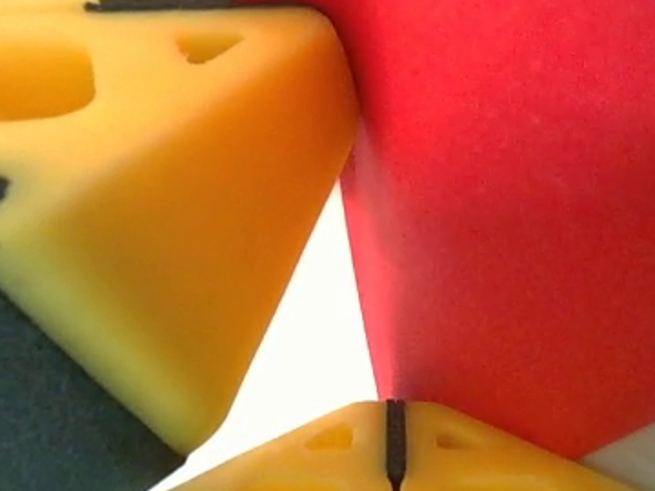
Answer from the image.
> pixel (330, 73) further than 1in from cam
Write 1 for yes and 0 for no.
1
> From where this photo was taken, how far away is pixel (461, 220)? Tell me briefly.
Around 2.7in.
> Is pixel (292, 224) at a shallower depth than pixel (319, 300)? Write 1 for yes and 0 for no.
1
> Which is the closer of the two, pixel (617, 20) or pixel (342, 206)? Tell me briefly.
pixel (617, 20)
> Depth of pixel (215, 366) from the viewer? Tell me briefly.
That's 2.5in.
